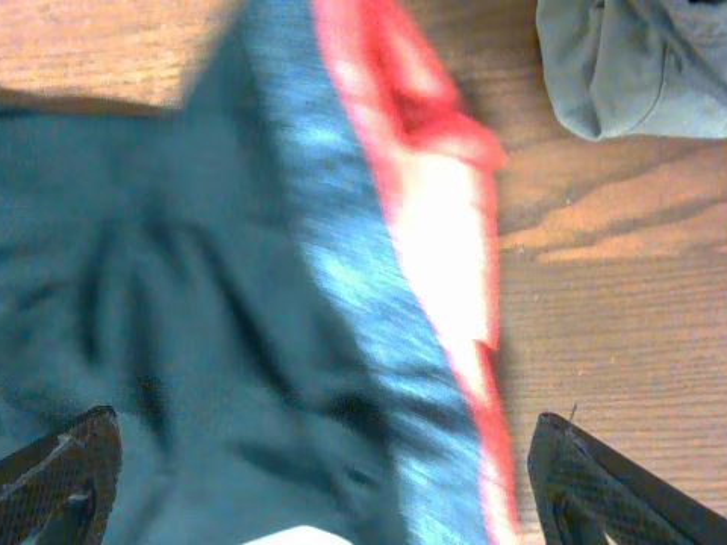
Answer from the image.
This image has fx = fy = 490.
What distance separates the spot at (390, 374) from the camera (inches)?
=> 9.8
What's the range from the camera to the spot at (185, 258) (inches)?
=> 9.9
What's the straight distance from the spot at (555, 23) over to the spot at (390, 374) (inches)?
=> 6.9
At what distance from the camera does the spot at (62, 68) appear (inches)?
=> 9.7
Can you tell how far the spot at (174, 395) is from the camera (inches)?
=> 10.2
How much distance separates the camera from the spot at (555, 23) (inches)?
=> 8.5
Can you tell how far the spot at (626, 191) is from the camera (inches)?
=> 9.2
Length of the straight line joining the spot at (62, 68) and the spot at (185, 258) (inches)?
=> 4.7
